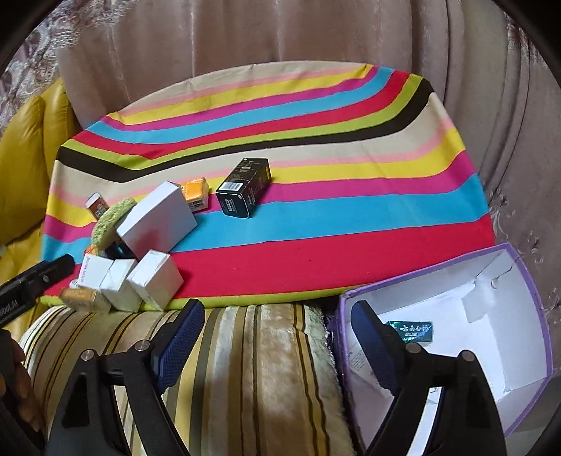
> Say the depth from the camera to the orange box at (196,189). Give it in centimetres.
Approximately 27 centimetres
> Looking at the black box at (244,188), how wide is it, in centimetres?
Approximately 5 centimetres
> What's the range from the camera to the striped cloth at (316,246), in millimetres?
Approximately 226 millimetres
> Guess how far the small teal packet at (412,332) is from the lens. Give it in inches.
Approximately 9 inches
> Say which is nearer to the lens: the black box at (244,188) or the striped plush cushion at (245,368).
The striped plush cushion
